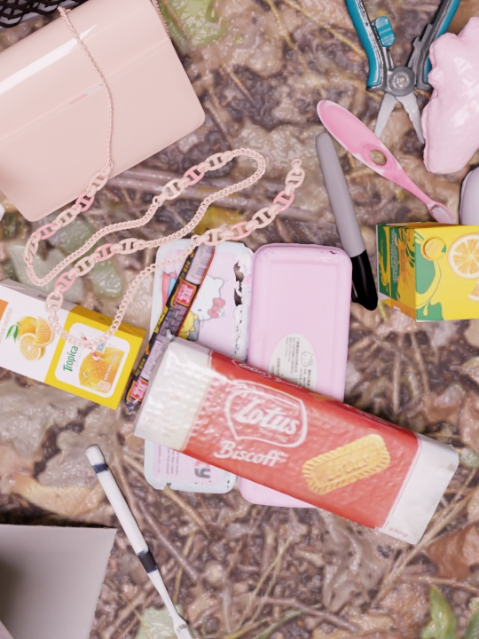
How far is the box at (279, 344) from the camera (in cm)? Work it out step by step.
Endpoints: (304, 244), (219, 493)
Actual size ≈ 20.0 cm
Size in pixels = √((304 − 219)² + (493 − 244)²) = 263 px
Focal length ≈ 810 px
Distance = focal length × actual size / size in pixels = 810 × 20.0 / 263 = 61.6 cm
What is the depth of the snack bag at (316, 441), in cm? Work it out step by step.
Endpoints: (150, 381), (441, 498)
Actual size ≈ 22.6 cm
Size in pixels = √((441 − 150)² + (498 − 381)²) = 314 px
Distance = focal length × actual size / size in pixels = 810 × 22.6 / 314 = 58.3 cm
